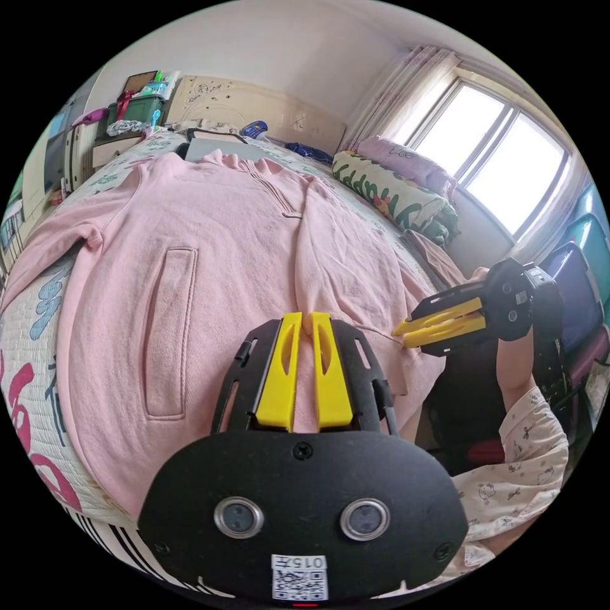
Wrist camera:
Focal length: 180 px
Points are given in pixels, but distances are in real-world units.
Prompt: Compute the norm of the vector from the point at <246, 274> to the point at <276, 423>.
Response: around 17.8 centimetres

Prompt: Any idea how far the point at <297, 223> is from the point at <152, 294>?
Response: around 27.3 centimetres

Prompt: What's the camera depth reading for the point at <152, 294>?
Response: around 13.6 centimetres

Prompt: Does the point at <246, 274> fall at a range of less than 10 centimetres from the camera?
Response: no

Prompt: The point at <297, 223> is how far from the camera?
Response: around 31.9 centimetres

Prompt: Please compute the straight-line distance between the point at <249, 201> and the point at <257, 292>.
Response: around 24.3 centimetres

